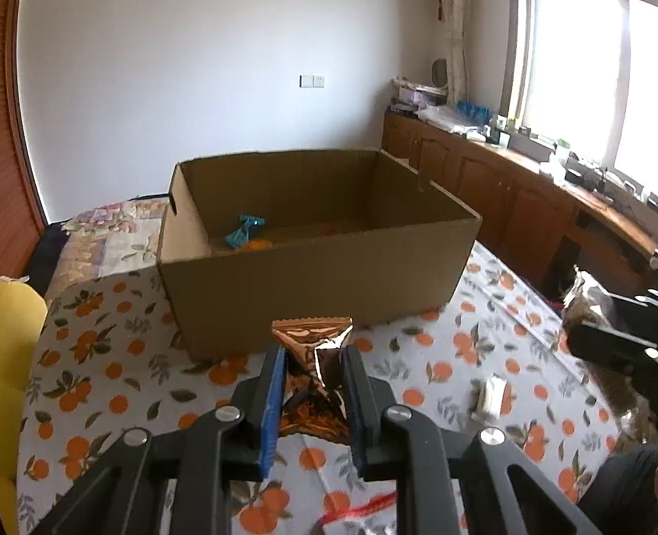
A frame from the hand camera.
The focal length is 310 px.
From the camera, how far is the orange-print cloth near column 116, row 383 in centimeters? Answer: 22.8
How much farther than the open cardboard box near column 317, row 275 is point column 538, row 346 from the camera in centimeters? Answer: 6.8
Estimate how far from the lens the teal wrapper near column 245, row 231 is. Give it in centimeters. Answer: 42.6
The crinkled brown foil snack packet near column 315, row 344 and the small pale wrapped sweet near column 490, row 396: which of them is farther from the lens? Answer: small pale wrapped sweet
